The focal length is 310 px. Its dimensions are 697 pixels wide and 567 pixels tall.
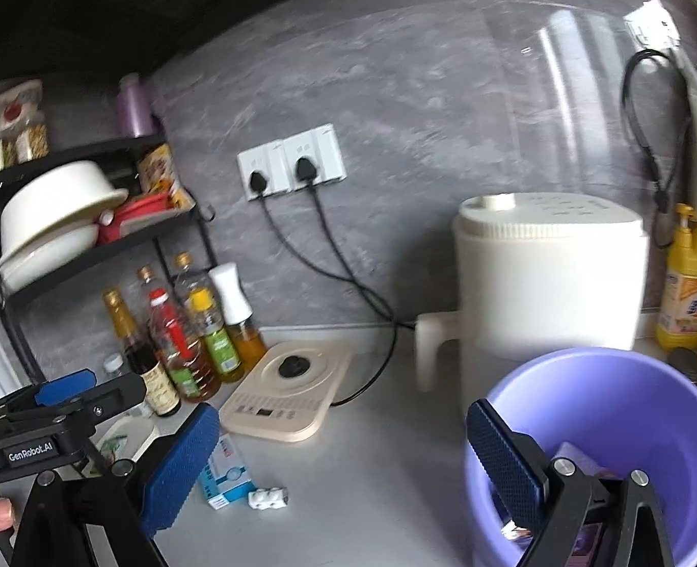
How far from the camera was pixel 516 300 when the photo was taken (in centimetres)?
23.0

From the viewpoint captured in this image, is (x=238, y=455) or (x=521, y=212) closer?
(x=521, y=212)

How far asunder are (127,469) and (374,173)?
0.45 m

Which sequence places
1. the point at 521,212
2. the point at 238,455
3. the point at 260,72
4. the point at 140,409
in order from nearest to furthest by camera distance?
the point at 521,212, the point at 238,455, the point at 260,72, the point at 140,409

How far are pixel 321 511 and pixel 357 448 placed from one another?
0.322 ft

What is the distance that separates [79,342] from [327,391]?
1.542ft

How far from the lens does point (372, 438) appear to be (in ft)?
1.20

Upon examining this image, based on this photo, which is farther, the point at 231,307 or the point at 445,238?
the point at 231,307

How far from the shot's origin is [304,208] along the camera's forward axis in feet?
1.64

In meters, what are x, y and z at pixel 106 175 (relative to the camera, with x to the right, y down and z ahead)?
(-0.480, -0.232, 0.464)

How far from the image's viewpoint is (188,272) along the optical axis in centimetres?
58.5

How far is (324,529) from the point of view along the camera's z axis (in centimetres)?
25.1

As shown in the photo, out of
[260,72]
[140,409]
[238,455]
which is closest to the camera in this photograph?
[238,455]

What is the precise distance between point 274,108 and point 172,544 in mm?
633

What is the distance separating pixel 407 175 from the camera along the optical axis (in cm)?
43.3

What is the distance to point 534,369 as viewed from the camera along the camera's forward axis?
0.625ft

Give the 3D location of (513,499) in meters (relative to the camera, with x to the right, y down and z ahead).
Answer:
(0.048, 0.060, 0.064)

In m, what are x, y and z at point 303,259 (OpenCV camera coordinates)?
(-0.076, -0.042, 0.532)

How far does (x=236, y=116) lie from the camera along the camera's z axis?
0.46 meters

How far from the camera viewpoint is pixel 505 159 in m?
0.38

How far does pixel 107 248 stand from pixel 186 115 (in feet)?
1.01

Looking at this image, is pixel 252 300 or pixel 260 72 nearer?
pixel 260 72

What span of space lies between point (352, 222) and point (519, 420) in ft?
1.22
